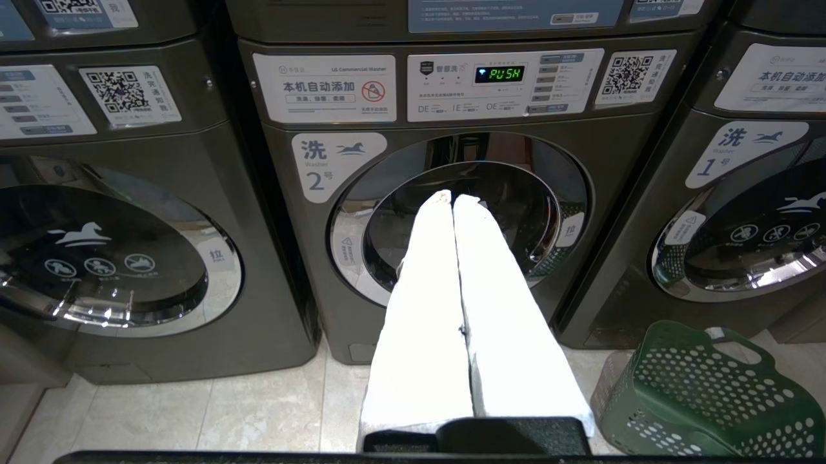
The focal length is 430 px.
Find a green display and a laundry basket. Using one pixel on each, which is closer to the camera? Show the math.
Green display: at (500, 73), depth ≈ 59.9 cm
Laundry basket: at (698, 403), depth ≈ 115.8 cm
Depths: 59.9 < 115.8
Answer: green display
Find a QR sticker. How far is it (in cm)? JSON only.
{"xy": [130, 89], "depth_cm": 57.8}
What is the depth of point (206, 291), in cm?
92.9
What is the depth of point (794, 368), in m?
1.32
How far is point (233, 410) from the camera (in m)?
1.21
